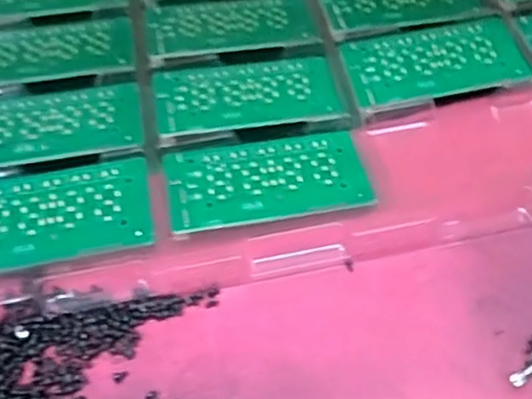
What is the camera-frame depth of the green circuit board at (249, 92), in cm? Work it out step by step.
Opposite edges: (156, 106), (336, 87)
Actual size across the view ≈ 10.8 cm
Size in the image = √((336 − 156)² + (106 − 87)²) = 181 px
Focal length ≈ 660 px
Depth = focal length × actual size ÷ size in the image = 660 × 10.8 ÷ 181 = 39.4 cm
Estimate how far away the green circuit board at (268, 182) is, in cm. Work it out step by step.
Opposite edges: (167, 195), (365, 166)
Actual size across the view ≈ 10.8 cm
Size in the image = √((365 − 167)² + (195 − 166)²) = 200 px
Depth = focal length × actual size ÷ size in the image = 660 × 10.8 ÷ 200 = 35.6 cm
